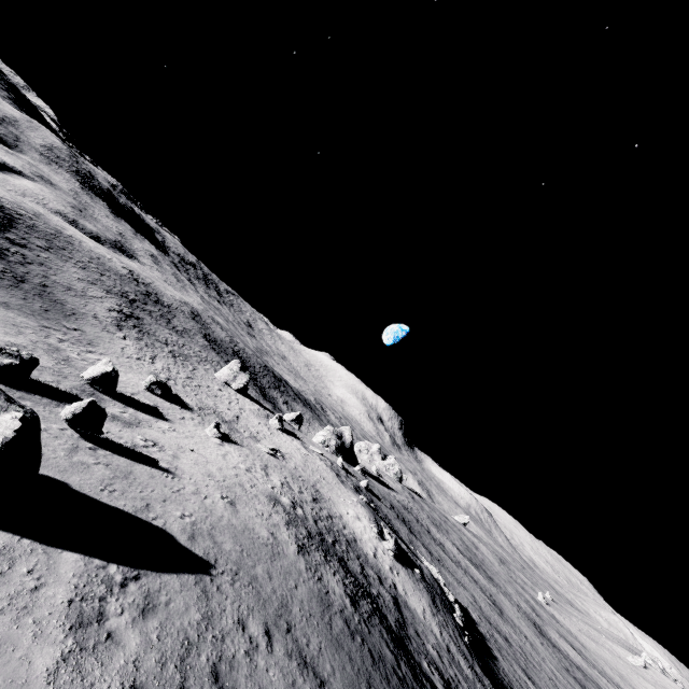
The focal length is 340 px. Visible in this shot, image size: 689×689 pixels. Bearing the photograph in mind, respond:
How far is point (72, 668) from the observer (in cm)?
647

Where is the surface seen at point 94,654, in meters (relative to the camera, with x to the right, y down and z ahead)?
(-5.03, 6.23, 6.93)

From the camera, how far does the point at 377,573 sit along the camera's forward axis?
83.9ft

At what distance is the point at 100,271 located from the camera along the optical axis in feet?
201

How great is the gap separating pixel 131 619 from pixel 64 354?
28.9 metres

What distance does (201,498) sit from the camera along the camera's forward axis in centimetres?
1616

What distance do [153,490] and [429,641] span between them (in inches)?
794

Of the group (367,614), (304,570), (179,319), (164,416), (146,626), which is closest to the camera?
(146,626)

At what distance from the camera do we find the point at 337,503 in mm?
34562

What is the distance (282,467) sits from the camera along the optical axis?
34312 mm

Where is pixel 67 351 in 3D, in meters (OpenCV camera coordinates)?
(-24.82, 0.63, 30.84)

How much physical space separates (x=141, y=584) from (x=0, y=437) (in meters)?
5.16

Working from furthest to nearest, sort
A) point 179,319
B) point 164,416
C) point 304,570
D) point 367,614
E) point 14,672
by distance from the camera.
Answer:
point 179,319
point 164,416
point 367,614
point 304,570
point 14,672

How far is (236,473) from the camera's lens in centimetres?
2383

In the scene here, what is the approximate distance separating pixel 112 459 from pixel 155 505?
330 centimetres

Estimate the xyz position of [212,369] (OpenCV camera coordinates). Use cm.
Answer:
(-2481, 476, 6481)

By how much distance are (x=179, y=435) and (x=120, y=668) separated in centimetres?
1992

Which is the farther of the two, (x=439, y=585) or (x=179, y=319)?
(x=179, y=319)

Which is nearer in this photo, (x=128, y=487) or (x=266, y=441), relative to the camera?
(x=128, y=487)

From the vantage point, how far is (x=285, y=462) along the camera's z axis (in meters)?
37.2

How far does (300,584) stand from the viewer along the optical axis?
1517cm

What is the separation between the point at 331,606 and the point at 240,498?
725cm
